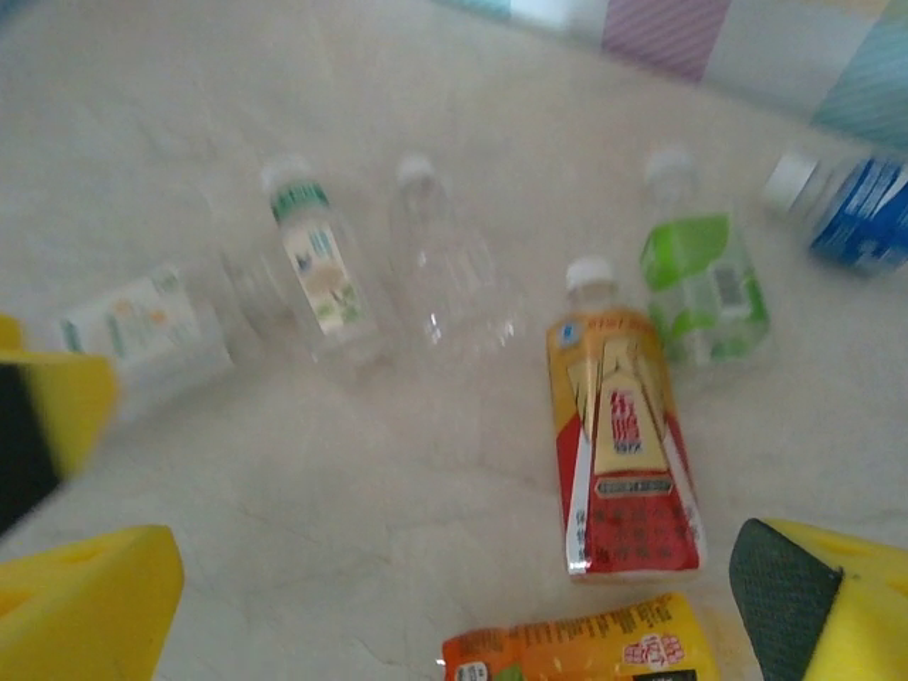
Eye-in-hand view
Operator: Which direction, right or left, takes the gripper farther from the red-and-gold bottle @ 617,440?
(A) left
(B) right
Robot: (A)
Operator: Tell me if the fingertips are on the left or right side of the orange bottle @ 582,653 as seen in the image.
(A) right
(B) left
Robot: (B)
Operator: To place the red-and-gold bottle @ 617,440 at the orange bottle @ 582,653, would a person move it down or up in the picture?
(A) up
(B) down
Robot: (B)
